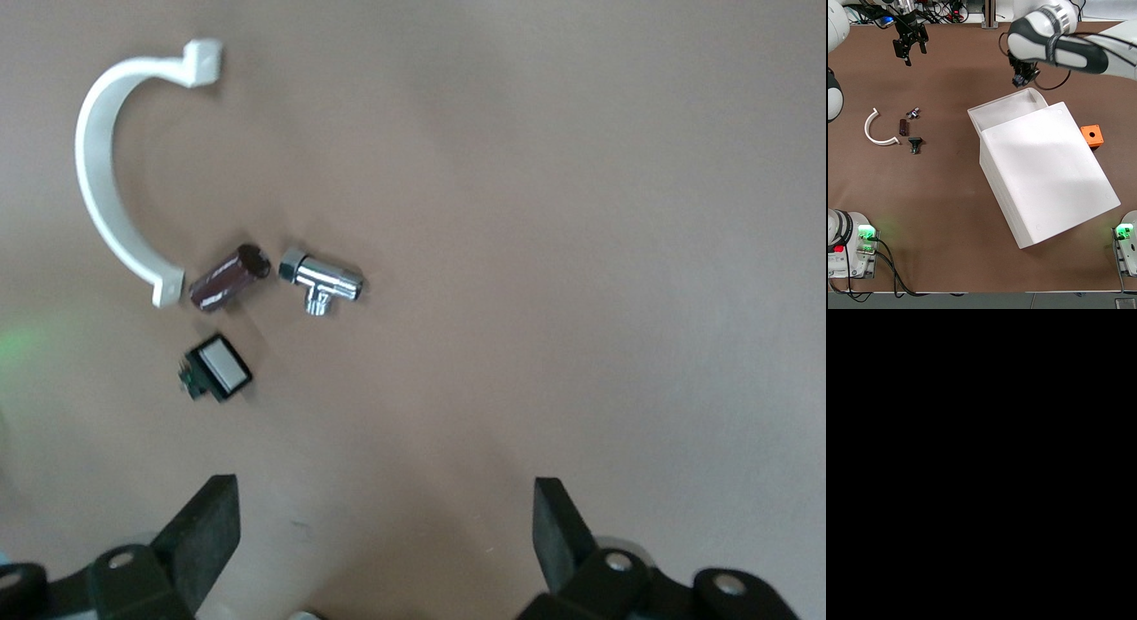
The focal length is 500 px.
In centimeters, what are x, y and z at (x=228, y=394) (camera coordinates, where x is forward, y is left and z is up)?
(40.7, 15.4, -6.4)

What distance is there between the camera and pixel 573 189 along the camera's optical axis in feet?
0.980

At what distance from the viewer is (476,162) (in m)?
0.310

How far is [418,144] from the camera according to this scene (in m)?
0.315

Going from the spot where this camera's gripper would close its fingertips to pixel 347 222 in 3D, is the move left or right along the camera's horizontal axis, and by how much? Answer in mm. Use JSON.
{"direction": "left", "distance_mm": 39}

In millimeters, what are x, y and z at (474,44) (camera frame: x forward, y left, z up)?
(286, -33, 156)

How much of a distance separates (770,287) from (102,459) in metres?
0.621

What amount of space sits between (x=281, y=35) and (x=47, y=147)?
0.235m

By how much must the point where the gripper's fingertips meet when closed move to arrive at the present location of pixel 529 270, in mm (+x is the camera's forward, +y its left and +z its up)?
(161, -83, 91)

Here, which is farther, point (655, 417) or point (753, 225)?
point (655, 417)

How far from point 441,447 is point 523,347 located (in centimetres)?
11.1

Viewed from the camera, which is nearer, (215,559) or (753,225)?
(215,559)

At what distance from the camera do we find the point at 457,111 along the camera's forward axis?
0.301m

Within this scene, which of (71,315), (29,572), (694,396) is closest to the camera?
(29,572)

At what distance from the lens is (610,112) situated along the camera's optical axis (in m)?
0.278

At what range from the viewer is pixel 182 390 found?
460 mm

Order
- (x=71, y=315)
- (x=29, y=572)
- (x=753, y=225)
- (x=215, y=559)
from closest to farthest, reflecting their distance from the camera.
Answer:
(x=29, y=572), (x=215, y=559), (x=753, y=225), (x=71, y=315)

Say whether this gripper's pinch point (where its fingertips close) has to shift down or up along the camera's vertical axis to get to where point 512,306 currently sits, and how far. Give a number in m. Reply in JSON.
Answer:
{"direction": "up", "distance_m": 0.068}

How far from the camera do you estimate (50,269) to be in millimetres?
451

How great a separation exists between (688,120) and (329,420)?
0.330 metres

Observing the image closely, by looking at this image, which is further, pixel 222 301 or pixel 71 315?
pixel 71 315

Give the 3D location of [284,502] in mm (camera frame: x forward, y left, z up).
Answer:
(475, 126, -179)

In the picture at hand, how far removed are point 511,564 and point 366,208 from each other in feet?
1.040

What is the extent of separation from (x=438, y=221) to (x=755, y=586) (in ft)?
0.876

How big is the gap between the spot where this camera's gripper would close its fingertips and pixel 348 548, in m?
0.351

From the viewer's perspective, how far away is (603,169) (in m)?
0.290

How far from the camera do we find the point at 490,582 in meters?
0.436
